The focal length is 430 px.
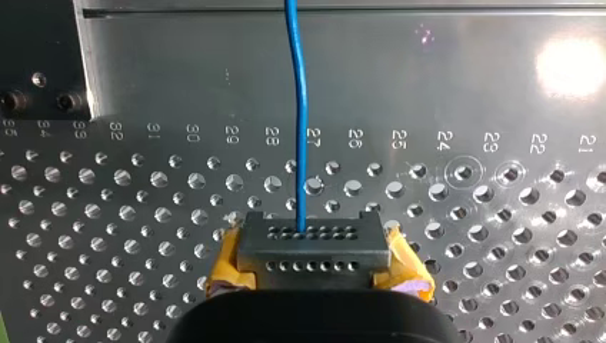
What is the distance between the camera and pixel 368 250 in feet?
0.376

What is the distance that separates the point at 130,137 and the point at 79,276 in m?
0.095

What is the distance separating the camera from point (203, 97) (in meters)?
0.207

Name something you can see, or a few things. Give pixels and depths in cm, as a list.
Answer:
- desk (570, 67): 18.0 cm

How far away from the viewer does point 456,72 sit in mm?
187

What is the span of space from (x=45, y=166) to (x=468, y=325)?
0.786 feet

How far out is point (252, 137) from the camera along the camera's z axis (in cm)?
21.0

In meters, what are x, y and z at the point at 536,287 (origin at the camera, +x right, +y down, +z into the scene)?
(0.115, 0.052, 0.214)

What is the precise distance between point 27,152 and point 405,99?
197 millimetres

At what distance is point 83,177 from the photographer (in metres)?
0.231

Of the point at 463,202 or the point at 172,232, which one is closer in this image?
the point at 463,202

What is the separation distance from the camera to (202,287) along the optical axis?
243 millimetres

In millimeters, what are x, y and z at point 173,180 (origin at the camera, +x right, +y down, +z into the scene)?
(-68, -1, 223)

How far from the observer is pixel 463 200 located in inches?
8.05

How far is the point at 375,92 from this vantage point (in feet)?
0.638

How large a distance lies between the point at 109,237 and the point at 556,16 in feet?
0.793

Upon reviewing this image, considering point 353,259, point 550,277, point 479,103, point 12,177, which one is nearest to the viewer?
point 353,259

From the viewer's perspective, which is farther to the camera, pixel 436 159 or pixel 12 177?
pixel 12 177
